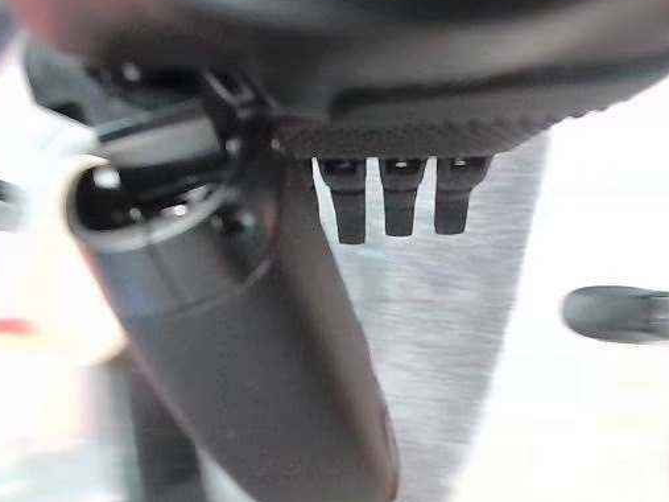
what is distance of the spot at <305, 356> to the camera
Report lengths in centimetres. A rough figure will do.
9 centimetres.
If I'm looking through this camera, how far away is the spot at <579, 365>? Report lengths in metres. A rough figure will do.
0.49 metres.
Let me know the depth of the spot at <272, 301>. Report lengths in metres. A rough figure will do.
0.08 metres.
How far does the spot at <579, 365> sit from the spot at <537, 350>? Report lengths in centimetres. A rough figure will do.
5 centimetres.
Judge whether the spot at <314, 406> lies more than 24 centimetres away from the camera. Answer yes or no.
No.
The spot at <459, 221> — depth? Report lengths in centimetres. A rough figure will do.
14 centimetres.
